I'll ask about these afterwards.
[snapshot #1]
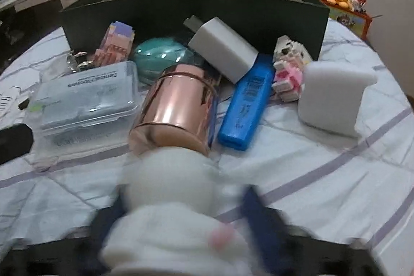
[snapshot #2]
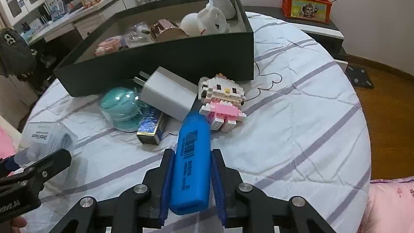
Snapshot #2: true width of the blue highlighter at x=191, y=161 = 23 millimeters.
